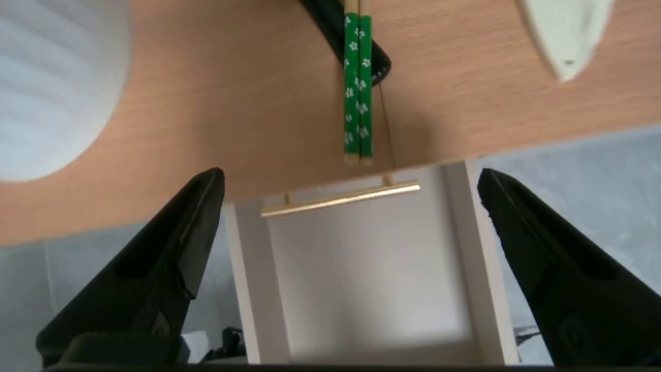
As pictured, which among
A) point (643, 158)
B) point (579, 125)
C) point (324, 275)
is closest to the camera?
point (579, 125)

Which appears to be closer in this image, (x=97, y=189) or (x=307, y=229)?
(x=97, y=189)

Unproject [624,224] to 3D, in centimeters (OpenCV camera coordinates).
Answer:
(75.3, 9.8, 85.6)

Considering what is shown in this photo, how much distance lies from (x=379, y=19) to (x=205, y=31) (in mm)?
113

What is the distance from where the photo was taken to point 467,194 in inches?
17.86

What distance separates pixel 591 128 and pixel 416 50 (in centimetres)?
10.4

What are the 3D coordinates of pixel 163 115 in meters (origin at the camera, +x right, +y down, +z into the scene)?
(-0.107, -0.046, 0.218)

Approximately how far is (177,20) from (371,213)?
1.428ft

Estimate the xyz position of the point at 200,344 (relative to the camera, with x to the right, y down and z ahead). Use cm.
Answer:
(-38.9, 48.1, 102.4)

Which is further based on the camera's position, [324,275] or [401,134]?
[324,275]

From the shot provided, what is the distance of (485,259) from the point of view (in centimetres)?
44.0

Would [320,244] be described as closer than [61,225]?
No

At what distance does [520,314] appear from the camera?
2.967 feet

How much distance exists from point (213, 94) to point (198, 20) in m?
0.051

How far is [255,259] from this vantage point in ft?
1.673

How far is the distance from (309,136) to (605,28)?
0.176 metres

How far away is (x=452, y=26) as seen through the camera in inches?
7.77

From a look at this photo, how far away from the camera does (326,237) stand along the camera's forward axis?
1.966ft

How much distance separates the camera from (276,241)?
0.591 m

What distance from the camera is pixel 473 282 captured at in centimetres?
51.8

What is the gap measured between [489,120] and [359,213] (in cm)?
41.0

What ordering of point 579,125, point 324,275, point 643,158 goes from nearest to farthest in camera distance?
point 579,125 < point 324,275 < point 643,158

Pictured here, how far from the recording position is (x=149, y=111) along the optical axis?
8.59 inches
